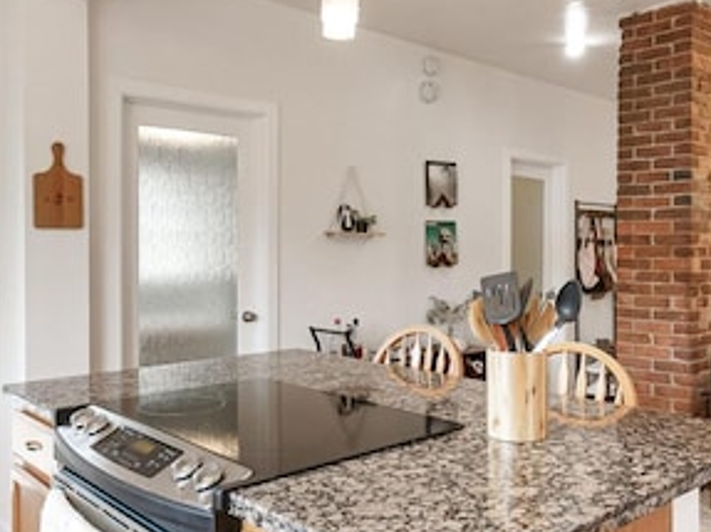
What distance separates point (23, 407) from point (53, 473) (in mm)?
290

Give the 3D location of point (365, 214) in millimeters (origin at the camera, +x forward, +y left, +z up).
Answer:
(4302, -67, 313)

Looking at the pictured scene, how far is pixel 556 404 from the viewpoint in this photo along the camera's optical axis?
1.72 m

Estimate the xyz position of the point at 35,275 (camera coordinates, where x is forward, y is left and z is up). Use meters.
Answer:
(3.03, 1.31, -0.04)

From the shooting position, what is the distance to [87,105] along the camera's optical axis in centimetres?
318

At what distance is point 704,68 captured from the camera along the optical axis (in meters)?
3.49

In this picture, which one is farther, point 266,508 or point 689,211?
point 689,211

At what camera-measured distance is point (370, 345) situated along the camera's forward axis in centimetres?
440

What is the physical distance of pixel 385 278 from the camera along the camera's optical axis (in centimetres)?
446

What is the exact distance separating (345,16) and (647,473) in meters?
1.67

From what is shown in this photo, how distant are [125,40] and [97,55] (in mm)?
154

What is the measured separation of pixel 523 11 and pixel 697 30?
912 millimetres

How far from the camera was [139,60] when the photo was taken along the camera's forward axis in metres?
3.41

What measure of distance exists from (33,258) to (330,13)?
5.33 ft

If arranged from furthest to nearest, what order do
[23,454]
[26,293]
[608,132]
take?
[608,132] → [26,293] → [23,454]

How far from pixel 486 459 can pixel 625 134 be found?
2760 mm

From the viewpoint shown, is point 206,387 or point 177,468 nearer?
point 177,468

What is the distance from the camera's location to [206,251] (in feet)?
12.3

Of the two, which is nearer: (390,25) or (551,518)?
(551,518)

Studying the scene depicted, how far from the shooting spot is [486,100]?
5108mm

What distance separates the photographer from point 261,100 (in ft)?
12.6

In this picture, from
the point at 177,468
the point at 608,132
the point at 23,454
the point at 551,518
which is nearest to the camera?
the point at 551,518

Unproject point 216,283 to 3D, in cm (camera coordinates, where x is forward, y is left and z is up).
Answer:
(378, 71, -9)
